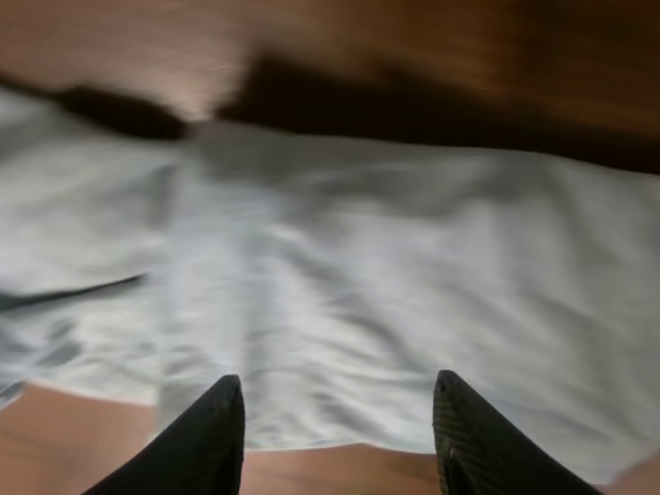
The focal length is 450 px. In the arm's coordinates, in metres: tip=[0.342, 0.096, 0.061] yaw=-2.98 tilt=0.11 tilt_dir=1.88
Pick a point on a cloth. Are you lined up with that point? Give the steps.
Cloth: pixel (329, 267)
Where the gripper would land: (333, 276)
Gap right in the image ≈ -0.001 m
Gap up in the image ≈ 0.003 m
Image right, in the arm's axes = (cos(yaw), sin(yaw)) = (cos(-2.98), sin(-2.98)) = (-0.987, -0.161)
Image up, in the arm's axes = (-sin(yaw), cos(yaw)) = (0.161, -0.987)
Move = gap right · image right + gap up · image up = -0.001 · (-0.987, -0.161) + 0.003 · (0.161, -0.987) = (0.001, -0.003) m
Target = tip + move = (0.342, 0.096) + (0.001, -0.003) = (0.343, 0.093) m
Length of the move = √(0.001² + (-0.003)²) = 0.003 m
Lined up (within 0.02 m)? 0.003 < 0.02, so yes
